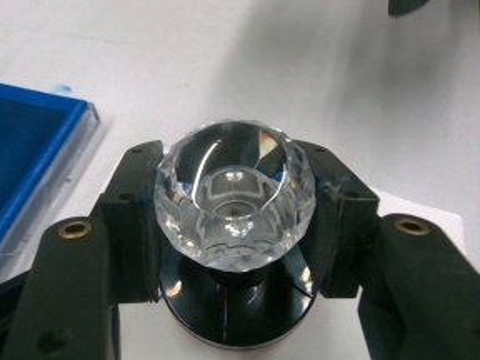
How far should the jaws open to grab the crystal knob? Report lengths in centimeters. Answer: 3.8 cm.
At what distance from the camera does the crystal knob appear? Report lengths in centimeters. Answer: 9.0 cm.
